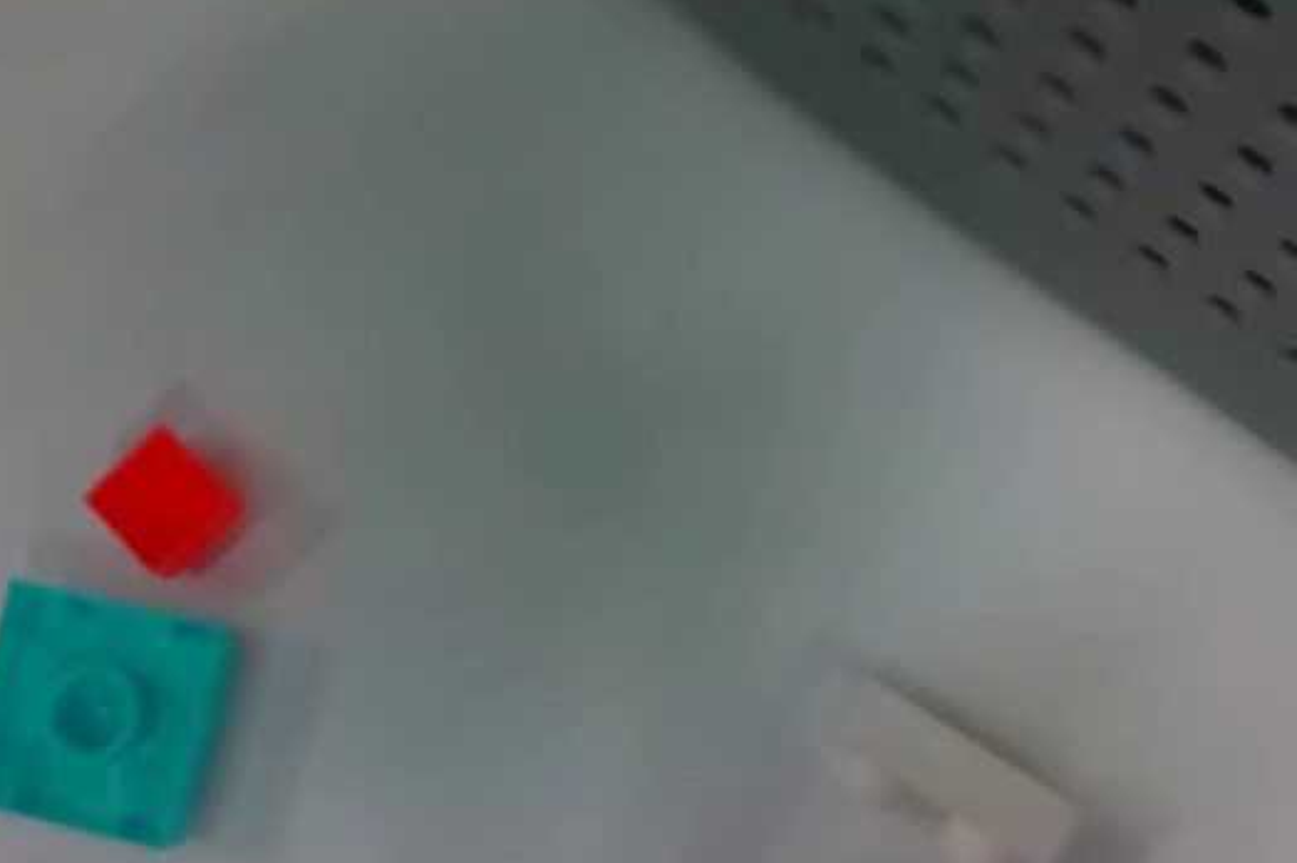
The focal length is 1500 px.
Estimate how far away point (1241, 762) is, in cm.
20.7
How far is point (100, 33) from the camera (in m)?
0.24
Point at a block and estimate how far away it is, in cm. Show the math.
Position in the image: (102, 698)
Opposite edges: (72, 824), (124, 607)
Apparent span = √((124 - 72)² + (824 - 607)²) = 223 px
Physical span ≈ 3.1 cm
Depth = focal length · physical span / apparent span = 1500 · 3.1 / 223 = 20.9 cm
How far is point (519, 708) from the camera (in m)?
0.22
